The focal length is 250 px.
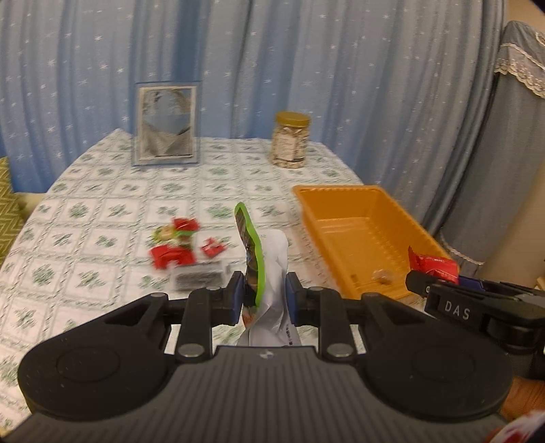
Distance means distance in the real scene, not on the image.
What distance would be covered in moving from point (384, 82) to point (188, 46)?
76.4 centimetres

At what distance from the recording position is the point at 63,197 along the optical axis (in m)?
0.439

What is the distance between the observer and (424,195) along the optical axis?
1208mm

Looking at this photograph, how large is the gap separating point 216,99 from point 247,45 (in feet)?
0.688

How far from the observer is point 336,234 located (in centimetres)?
46.6

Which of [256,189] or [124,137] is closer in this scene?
[256,189]

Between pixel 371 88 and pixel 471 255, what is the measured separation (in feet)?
3.385

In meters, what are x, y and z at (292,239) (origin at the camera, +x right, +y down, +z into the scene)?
(0.046, 0.042, 0.441)

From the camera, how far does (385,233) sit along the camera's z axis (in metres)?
0.476

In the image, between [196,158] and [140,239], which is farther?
[196,158]

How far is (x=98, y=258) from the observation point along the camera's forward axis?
13.27 inches

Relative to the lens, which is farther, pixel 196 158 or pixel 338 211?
pixel 196 158

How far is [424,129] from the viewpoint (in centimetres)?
106.1

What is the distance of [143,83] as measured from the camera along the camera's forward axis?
526mm

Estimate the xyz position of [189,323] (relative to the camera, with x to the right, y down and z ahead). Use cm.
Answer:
(-2.4, 3.4, 7.2)

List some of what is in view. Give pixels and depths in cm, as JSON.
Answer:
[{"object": "tray", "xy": [344, 201], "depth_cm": 49.7}, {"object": "dark packet", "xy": [199, 278], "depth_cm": 32.1}, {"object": "red packet", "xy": [433, 266], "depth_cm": 18.4}, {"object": "gold lid", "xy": [293, 119], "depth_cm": 62.4}]

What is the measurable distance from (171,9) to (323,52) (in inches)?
21.09

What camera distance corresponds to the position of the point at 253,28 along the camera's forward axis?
65.7 cm
